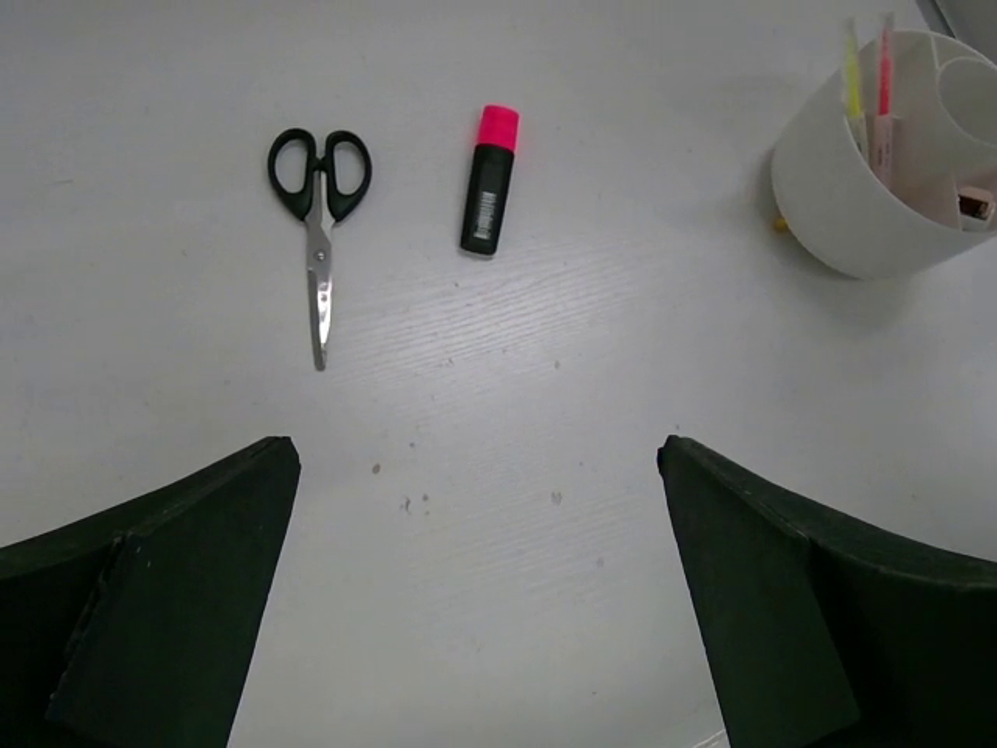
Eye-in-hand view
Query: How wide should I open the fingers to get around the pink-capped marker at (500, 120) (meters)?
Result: 0.026 m
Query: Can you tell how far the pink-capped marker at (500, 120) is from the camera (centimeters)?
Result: 40.8 cm
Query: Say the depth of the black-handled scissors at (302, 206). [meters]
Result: 0.376 m
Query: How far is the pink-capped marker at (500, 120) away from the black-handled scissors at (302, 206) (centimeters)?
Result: 14.3 cm
